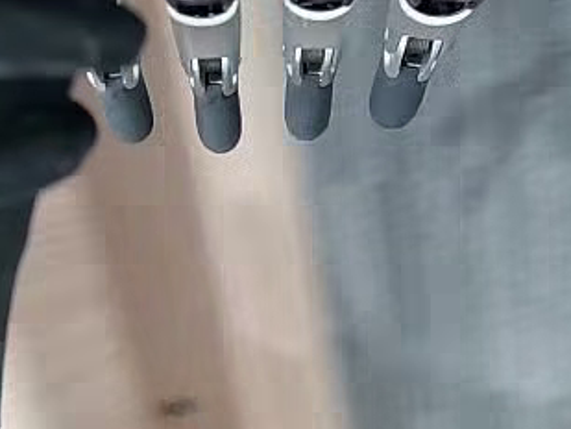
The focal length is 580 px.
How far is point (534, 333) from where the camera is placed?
0.681 meters

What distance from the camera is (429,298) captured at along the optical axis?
73.1 cm

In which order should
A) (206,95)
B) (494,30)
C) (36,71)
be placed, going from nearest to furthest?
(36,71)
(206,95)
(494,30)

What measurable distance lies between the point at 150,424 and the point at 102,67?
0.927 meters

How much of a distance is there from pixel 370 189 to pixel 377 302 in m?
0.146

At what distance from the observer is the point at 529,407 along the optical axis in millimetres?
701

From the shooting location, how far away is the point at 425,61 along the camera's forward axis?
16.3 centimetres

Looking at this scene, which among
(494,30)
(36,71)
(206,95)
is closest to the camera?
(36,71)

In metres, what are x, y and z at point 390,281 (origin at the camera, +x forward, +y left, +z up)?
(0.750, -0.128, -0.084)

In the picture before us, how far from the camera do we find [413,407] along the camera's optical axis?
774 millimetres

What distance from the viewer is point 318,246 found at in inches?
29.30

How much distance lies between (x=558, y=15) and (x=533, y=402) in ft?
1.337

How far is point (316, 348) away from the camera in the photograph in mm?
739

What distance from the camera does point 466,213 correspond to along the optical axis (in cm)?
68.7

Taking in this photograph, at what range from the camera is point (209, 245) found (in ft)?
2.550

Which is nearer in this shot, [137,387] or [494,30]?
[494,30]

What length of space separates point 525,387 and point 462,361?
0.069 meters

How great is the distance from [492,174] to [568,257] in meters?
0.112

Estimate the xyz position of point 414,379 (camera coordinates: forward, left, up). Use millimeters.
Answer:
(764, -162, -211)

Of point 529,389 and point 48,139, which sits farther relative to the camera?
point 529,389

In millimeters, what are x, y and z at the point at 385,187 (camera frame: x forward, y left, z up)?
(727, -115, 31)

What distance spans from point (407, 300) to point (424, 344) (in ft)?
0.194

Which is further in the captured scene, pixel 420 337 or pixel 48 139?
pixel 420 337
